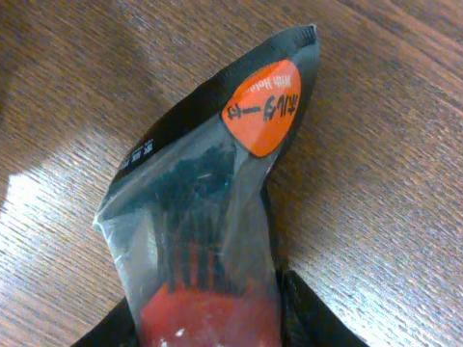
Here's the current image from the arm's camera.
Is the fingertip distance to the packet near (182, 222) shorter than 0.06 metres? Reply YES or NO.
YES
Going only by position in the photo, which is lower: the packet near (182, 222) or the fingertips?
the fingertips
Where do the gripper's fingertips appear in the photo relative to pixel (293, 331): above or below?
above
